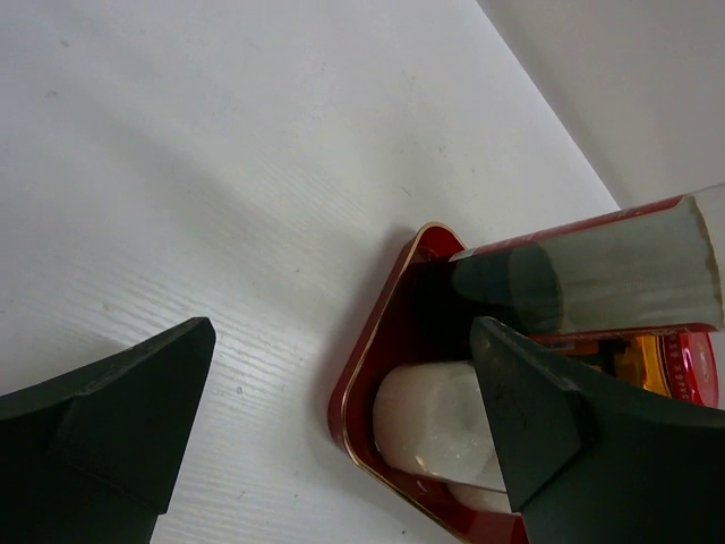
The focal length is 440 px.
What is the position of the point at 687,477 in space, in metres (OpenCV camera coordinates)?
(0.042, 0.025, 0.055)

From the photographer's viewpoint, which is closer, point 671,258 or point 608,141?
point 671,258

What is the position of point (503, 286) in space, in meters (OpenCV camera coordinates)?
(0.082, 0.004, 0.243)

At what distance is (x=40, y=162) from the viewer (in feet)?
0.555

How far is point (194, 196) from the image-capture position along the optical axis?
20.9cm

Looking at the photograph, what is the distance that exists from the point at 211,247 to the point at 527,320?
0.168 meters

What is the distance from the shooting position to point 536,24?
478mm

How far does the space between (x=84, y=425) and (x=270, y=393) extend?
0.460ft

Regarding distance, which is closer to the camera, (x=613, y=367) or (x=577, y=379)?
(x=577, y=379)

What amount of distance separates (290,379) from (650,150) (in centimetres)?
57.7

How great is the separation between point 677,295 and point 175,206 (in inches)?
8.88

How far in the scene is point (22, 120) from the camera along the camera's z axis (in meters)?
0.168

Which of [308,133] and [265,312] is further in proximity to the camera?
[308,133]

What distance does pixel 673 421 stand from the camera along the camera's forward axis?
0.204ft

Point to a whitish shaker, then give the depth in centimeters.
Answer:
(431, 426), 23.1 centimeters

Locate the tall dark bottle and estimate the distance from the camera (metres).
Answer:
(589, 278), 0.213 metres

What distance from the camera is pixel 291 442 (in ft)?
0.722

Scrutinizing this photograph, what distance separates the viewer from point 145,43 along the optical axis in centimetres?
20.6

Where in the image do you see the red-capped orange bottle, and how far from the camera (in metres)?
(637, 365), 0.232 metres

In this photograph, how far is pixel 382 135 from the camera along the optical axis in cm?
31.0
